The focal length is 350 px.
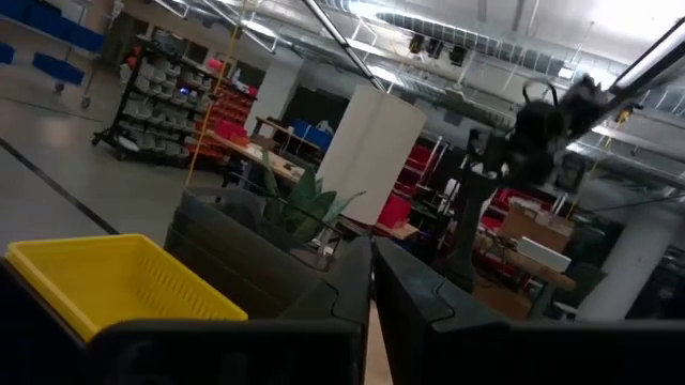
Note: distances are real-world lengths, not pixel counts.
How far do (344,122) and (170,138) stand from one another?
4073 mm

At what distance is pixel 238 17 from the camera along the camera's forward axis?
5.100 m

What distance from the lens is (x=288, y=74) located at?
5145 millimetres

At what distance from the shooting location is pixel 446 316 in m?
0.060

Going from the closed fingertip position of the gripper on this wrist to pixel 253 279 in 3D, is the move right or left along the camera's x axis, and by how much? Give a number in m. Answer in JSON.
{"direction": "left", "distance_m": 0.109}

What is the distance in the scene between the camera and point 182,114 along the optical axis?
163.85 inches

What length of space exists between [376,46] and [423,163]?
1637 millimetres

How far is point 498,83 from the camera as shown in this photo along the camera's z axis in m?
4.023

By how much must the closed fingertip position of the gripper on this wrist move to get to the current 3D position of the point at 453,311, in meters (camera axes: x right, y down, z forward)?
(0.009, 0.002, -0.048)

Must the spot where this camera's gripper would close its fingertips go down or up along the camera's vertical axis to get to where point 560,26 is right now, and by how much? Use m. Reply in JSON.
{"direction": "up", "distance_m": 1.513}

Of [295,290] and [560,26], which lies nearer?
[295,290]

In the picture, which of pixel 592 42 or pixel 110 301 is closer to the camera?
pixel 110 301

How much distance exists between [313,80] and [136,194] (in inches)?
117.21

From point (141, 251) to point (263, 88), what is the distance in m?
5.231

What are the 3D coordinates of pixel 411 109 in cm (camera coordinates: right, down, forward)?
(13.3, -17.3, 69.3)

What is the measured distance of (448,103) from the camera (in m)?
4.767

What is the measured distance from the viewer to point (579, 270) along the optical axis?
10.588 ft

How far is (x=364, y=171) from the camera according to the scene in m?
0.679

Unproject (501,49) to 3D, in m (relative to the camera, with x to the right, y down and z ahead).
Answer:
(1.597, -1.494, 3.512)

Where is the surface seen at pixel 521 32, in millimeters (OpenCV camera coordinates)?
(1718, -1589, 3338)

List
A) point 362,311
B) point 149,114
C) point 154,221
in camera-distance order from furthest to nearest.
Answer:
point 149,114 > point 154,221 > point 362,311

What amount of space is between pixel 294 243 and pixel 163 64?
13.567 ft

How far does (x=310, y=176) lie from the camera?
0.535 meters

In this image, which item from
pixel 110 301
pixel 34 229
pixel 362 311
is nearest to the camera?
pixel 362 311

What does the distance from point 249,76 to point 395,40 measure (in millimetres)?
2217

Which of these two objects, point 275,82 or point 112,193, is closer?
point 112,193

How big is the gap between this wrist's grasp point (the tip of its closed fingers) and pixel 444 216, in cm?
305.6
